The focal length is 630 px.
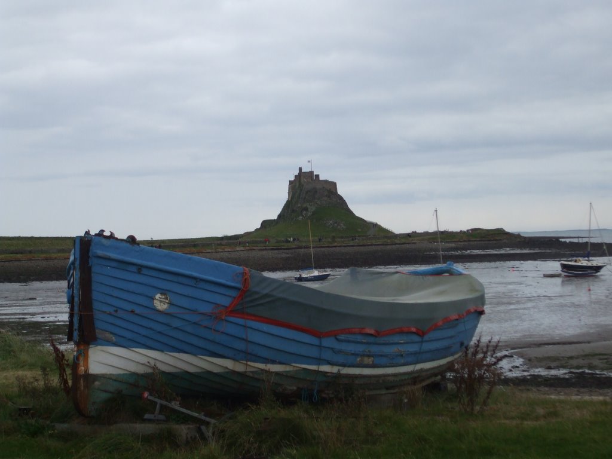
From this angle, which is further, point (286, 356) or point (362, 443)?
point (286, 356)

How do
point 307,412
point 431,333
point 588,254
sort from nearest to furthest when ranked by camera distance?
point 307,412, point 431,333, point 588,254

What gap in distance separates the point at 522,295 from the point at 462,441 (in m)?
27.2

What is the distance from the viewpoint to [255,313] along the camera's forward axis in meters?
8.00

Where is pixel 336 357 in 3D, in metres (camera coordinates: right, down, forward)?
(0.42, 1.75, 8.56)

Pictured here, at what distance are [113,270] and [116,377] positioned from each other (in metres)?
1.33

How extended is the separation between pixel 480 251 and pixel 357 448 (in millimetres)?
73797

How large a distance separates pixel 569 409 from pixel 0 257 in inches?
2722

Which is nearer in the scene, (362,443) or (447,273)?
(362,443)

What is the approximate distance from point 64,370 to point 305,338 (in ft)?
10.7

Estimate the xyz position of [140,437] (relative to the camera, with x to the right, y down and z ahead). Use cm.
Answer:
(-190, 238, 718)

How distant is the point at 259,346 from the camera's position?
8070mm

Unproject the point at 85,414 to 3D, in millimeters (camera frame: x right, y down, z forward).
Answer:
(-2681, 2252, 7621)

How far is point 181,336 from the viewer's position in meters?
7.94

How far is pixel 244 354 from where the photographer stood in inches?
317

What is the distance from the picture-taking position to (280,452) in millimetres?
6758

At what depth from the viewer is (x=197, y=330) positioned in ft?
25.9

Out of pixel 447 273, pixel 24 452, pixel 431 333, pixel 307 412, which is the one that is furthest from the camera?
pixel 447 273

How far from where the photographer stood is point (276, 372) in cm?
826

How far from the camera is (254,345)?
8047 millimetres

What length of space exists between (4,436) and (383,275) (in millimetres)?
8250

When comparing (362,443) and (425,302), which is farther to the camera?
(425,302)

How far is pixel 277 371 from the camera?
826cm
